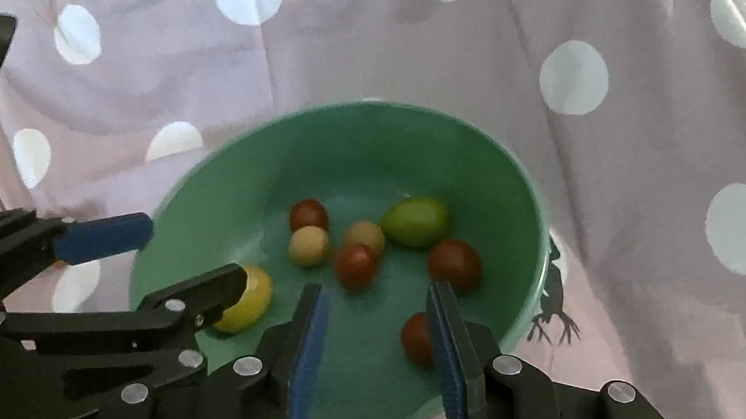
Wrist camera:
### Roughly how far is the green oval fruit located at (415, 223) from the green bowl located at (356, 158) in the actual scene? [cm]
6.3

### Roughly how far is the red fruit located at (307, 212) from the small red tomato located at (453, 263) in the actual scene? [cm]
10.6

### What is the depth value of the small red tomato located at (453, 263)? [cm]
21.0

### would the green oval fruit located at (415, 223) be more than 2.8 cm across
yes

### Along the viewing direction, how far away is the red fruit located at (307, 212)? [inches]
10.2

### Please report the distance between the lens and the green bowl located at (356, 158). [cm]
26.4

